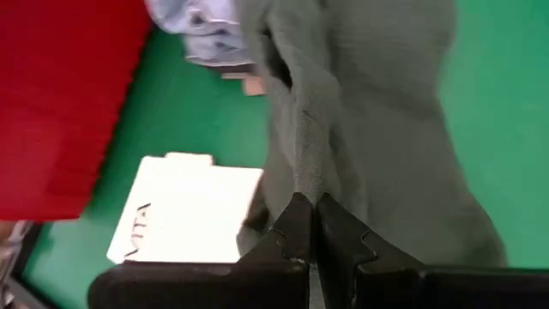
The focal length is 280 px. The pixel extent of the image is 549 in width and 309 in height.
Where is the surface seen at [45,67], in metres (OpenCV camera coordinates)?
(-0.272, -0.106, 0.323)

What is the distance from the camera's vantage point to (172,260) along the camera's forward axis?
13.21 inches

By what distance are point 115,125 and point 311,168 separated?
0.43m

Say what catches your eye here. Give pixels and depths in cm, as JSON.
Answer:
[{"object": "olive garment", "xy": [385, 129], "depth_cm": 25.7}]

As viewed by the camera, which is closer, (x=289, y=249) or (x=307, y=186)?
(x=289, y=249)

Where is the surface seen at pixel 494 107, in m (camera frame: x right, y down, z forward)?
(0.213, -0.049, 0.270)

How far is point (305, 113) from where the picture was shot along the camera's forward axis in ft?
0.41

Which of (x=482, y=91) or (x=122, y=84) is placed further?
(x=122, y=84)

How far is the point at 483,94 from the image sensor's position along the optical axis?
0.903ft

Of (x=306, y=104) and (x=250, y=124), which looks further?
(x=250, y=124)

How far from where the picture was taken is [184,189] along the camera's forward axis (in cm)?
35.4

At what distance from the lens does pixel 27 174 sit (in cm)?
33.1

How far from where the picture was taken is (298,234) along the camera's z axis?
69 millimetres

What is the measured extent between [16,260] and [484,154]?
66.5 centimetres

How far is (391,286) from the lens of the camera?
0.04 m

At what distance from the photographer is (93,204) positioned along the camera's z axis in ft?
1.40

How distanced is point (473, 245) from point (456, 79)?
16.6 cm

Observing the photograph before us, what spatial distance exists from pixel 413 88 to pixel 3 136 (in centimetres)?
43.5
